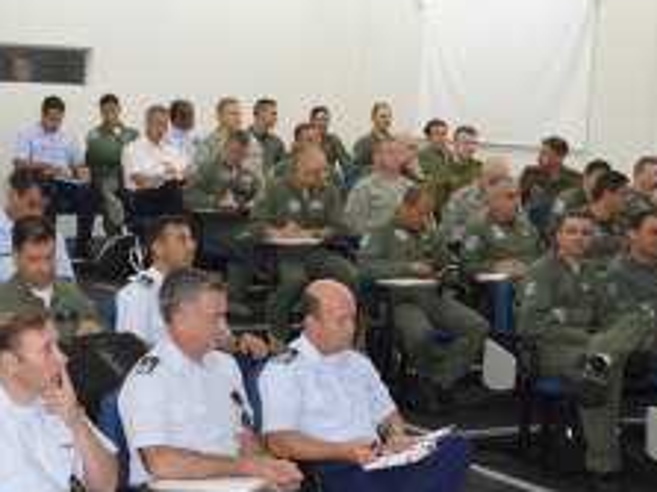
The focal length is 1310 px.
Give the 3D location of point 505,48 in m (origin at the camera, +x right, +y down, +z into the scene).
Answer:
(1.44, -1.62, 11.32)

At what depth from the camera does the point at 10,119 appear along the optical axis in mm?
10828

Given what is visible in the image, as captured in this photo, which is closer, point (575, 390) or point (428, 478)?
point (428, 478)

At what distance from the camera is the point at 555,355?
20.7 ft

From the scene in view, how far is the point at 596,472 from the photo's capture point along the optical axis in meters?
6.17

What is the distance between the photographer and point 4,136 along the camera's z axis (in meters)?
10.8

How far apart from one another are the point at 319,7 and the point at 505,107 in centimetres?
242

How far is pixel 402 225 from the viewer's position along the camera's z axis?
7.83m

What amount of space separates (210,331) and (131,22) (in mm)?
8059

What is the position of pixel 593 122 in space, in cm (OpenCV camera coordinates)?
(205, -95, 1073)

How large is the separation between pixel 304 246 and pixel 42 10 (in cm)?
423

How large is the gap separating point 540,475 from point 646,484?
479mm

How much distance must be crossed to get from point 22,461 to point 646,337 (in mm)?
3826

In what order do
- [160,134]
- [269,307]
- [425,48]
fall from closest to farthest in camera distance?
[269,307] < [160,134] < [425,48]

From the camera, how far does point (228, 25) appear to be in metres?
12.2

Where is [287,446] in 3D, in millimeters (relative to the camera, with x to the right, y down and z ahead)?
(-125, 607, 3954)

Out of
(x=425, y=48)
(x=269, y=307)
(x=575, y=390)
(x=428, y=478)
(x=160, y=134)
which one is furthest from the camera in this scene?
(x=425, y=48)

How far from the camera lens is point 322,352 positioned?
13.6ft

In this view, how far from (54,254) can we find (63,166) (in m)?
5.69

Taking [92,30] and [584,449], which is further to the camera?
[92,30]

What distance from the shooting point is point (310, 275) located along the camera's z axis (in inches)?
310

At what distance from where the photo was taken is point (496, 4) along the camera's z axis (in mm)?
11378
